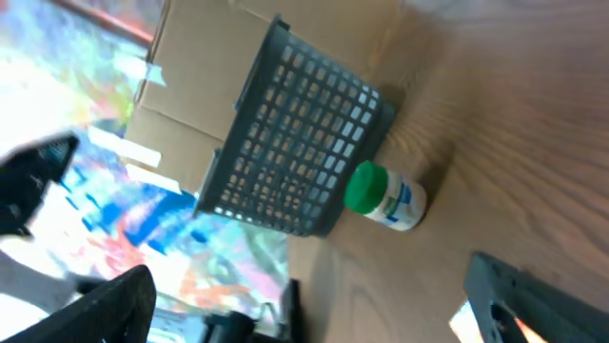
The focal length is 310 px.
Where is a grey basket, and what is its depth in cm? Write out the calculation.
Pixel: (314, 120)
Edge pixels: (263, 225), (336, 63)
Size in pixels = sqrt((336 - 263)^2 + (225 - 63)^2) = 178 px
Actual size ≈ 34.5 cm
Depth = focal length * actual size / size in pixels = 310 * 34.5 / 178 = 60.1 cm
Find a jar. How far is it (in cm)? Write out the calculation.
Pixel: (385, 196)
Edge pixels: (349, 180), (424, 213)
Size in pixels = sqrt((424 - 349)^2 + (213 - 180)^2) = 82 px
Actual size ≈ 10.0 cm
Depth = focal length * actual size / size in pixels = 310 * 10.0 / 82 = 37.8 cm
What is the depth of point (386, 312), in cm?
36.7
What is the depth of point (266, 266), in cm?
114.9
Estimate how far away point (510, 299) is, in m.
0.074
